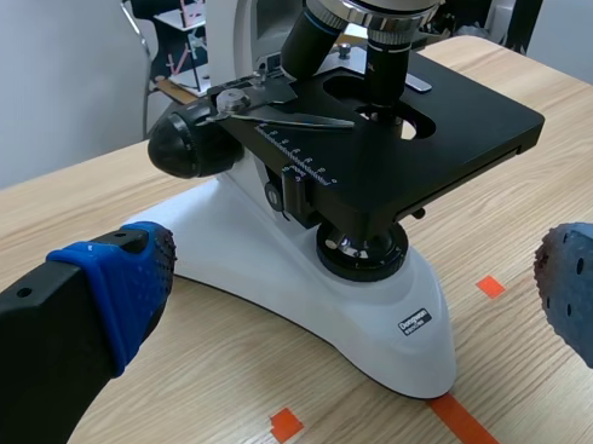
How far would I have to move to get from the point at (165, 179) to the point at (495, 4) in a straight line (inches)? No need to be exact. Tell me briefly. Looks like 88 in.
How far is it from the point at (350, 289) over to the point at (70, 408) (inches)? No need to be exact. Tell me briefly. It comes to 10 in.
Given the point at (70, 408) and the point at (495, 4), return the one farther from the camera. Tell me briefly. The point at (495, 4) lies farther out.
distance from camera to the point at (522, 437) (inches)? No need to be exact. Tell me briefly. It's about 12 in away.
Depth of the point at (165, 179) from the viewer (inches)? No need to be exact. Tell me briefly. Roughly 21 in from the viewpoint.
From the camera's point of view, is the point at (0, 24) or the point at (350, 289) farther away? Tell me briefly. Probably the point at (0, 24).
